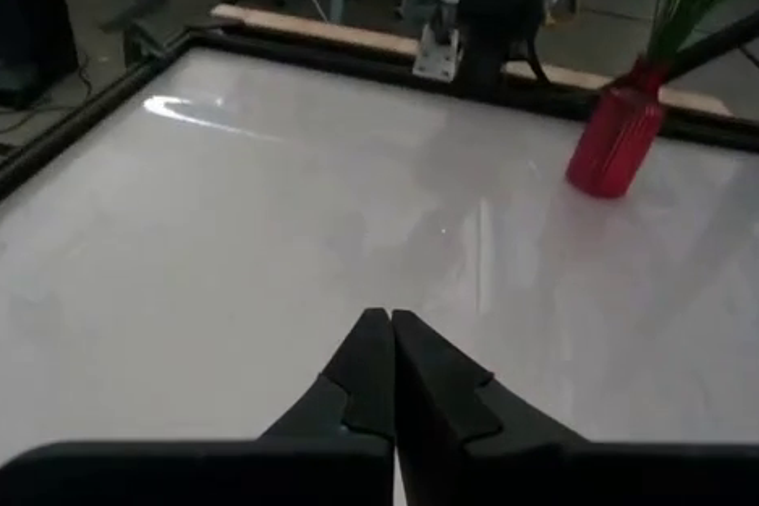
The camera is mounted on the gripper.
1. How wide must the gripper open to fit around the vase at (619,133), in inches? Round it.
2 inches
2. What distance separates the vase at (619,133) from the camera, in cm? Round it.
48 centimeters
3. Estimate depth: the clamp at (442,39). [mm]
732 millimeters
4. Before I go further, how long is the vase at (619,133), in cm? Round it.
10 centimeters
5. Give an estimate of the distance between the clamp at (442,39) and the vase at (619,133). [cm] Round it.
34 centimeters
